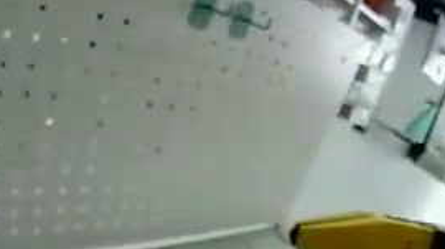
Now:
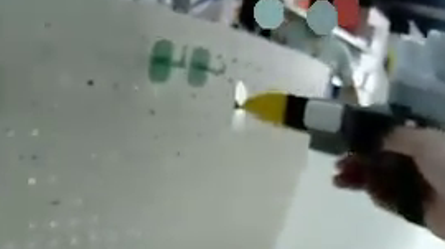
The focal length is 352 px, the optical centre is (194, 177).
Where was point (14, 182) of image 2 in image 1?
[29, 121]
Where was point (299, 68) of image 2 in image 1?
[339, 36]
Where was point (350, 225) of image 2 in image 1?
[360, 203]
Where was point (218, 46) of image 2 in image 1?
[263, 1]
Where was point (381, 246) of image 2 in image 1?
hidden
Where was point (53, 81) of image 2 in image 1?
[85, 15]
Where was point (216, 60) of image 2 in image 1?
[261, 15]
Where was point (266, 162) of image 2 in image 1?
[292, 128]
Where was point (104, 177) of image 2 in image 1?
[128, 124]
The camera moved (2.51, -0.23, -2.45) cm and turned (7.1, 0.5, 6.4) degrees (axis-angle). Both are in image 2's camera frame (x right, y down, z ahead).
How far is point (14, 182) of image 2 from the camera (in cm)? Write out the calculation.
Same point in image 1: (29, 121)
Lens distortion: too large to triangulate
Depth ≈ 31.6 cm
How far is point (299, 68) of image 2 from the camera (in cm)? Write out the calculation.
Same point in image 1: (339, 36)
Lens distortion: too large to triangulate
Depth ≈ 50.1 cm
